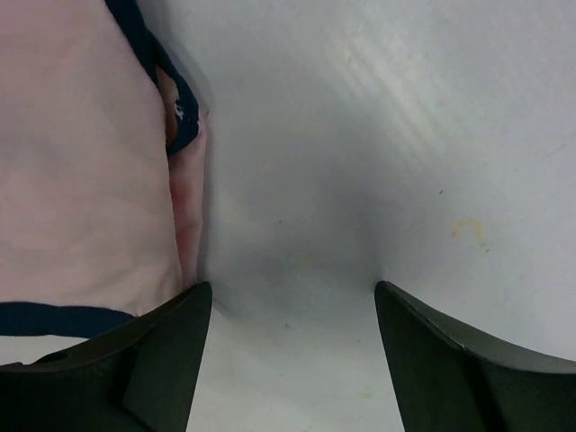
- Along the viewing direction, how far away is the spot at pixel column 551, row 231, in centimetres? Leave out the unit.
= 14.1
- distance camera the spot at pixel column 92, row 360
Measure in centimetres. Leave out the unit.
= 6.9
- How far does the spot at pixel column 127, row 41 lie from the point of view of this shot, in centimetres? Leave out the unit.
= 10.6
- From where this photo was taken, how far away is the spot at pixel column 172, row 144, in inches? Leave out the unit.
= 4.8
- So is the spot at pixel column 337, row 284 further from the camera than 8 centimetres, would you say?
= yes
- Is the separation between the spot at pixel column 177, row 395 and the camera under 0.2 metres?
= yes
